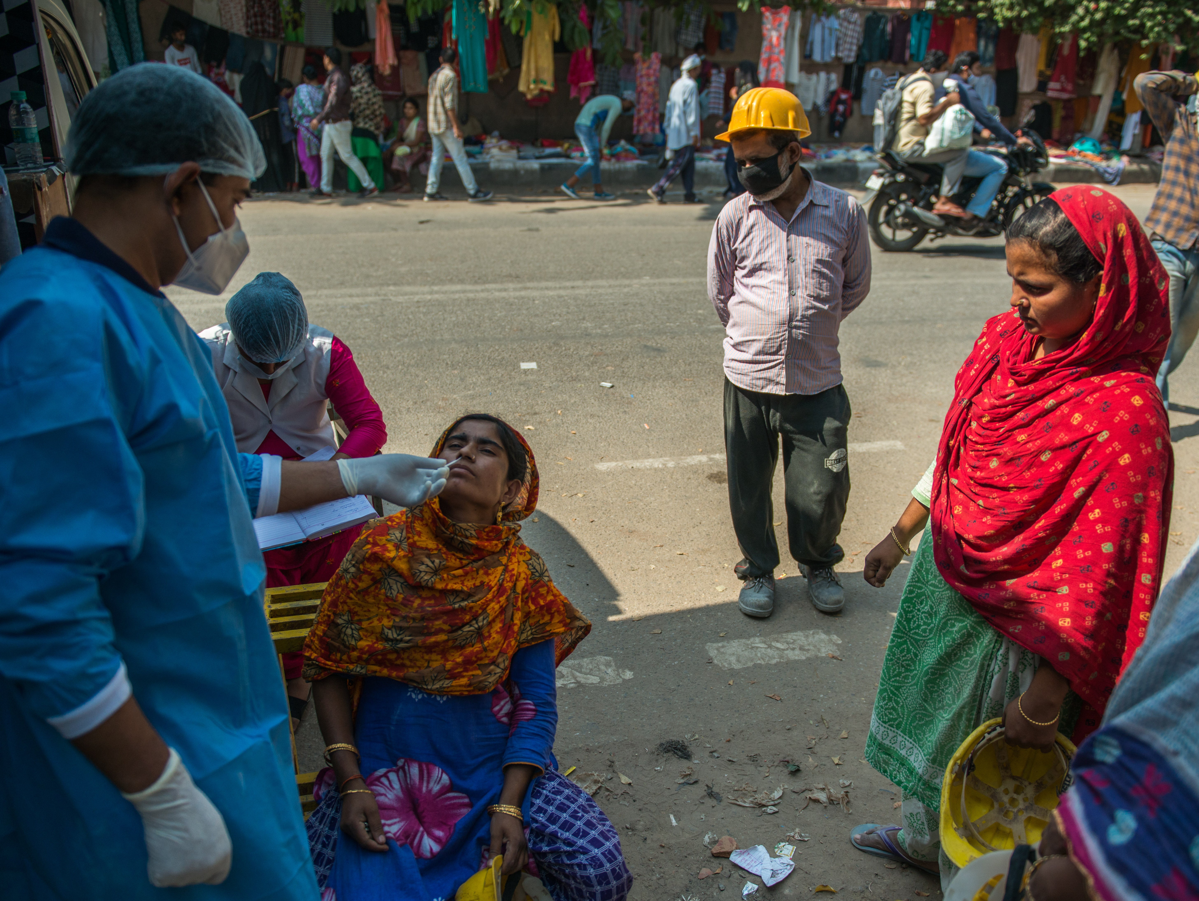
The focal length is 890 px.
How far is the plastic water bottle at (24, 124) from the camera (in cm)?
337.9
